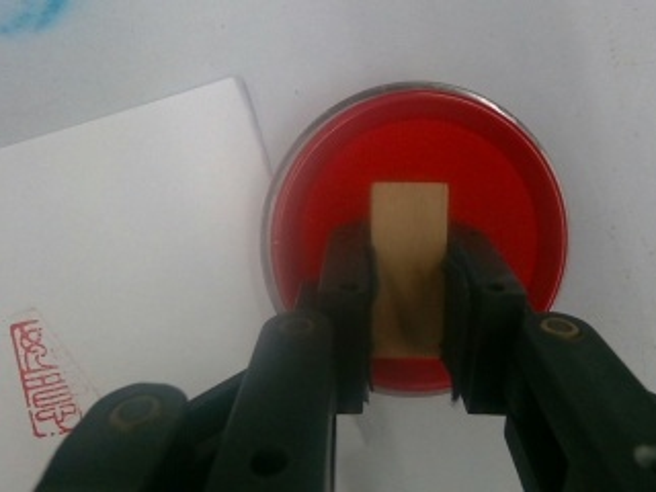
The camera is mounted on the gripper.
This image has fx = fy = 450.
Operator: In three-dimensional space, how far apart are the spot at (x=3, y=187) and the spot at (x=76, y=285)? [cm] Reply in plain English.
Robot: Somewhere around 3 centimetres.
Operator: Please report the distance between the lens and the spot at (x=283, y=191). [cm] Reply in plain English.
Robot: It's about 11 centimetres away.
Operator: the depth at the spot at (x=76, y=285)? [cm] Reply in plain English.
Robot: The camera is 12 centimetres from the spot at (x=76, y=285).
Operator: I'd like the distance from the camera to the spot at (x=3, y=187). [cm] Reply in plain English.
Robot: About 12 centimetres from the camera.
